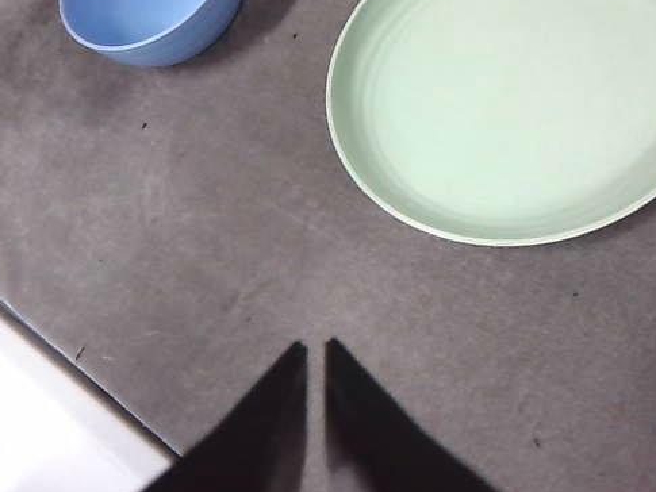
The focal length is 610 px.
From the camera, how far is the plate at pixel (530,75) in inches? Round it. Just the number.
13
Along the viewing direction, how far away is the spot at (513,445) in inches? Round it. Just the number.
11
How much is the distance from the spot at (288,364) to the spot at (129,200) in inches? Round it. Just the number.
13
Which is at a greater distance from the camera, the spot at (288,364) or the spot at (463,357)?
spot at (463,357)
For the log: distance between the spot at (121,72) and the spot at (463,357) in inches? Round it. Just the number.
13
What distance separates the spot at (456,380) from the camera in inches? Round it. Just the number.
12
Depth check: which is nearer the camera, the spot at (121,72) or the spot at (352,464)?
spot at (352,464)
